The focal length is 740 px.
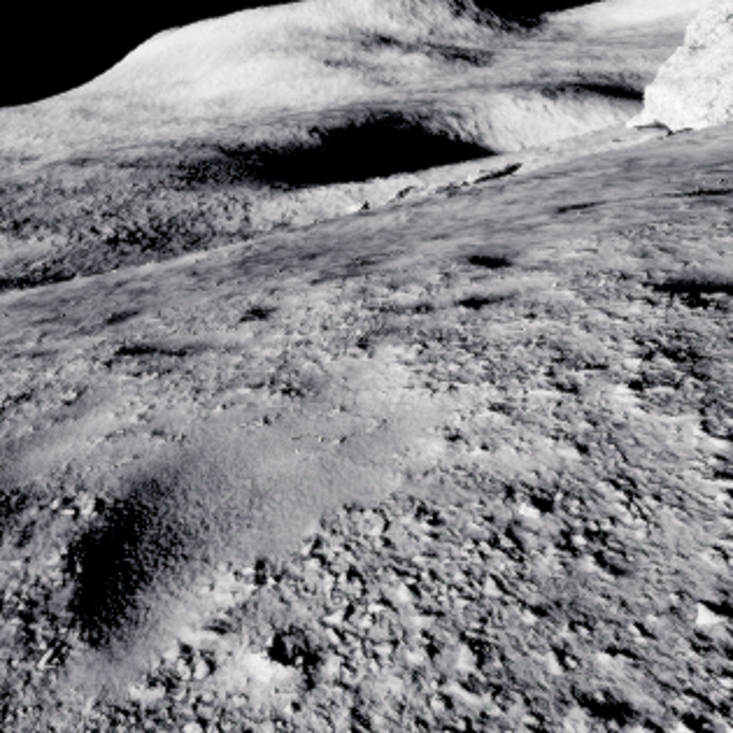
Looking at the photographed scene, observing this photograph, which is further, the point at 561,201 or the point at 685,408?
the point at 561,201

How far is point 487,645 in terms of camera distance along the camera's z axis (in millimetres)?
1816

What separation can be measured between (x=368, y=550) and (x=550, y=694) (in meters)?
0.76

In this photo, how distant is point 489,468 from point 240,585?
88 centimetres

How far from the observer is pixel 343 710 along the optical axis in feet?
5.68

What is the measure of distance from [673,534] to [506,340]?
189 centimetres

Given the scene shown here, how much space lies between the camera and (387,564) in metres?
2.20

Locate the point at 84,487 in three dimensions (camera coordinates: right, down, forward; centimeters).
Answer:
(-117, 47, 328)

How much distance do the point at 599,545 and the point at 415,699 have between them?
2.18 feet

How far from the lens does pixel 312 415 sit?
11.7 feet

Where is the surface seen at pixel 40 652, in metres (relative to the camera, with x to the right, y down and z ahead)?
(-0.88, 0.75, 2.21)

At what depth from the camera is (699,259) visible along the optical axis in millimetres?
4454

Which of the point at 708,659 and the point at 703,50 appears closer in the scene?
the point at 708,659

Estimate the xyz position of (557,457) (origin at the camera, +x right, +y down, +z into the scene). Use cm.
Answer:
(64, 29, 255)

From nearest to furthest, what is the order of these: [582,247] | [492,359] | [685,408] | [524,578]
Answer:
1. [524,578]
2. [685,408]
3. [492,359]
4. [582,247]

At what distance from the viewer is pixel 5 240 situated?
68219mm

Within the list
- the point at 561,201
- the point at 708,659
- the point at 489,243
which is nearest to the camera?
the point at 708,659

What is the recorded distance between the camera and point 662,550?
1993 millimetres

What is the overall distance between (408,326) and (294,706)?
3056mm

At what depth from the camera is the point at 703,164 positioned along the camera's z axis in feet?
38.7

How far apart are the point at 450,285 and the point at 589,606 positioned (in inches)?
149

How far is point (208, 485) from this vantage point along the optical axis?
301 cm

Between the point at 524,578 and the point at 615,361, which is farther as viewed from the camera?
the point at 615,361
